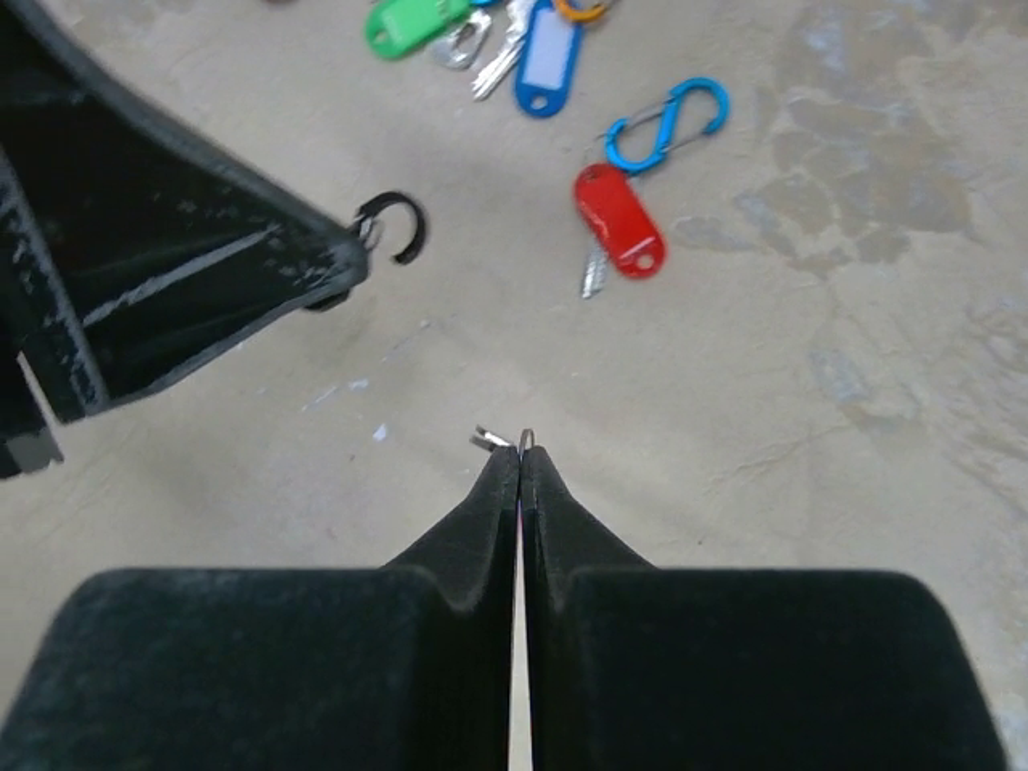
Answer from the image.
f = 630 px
[request] Once the photo is flipped top to bottom, which side of the frame holds the blue clip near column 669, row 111, right or left?
[reply] right
[request] Going by the picture, should the blue clip be shifted left or right to make it less off-centre?
[reply] left
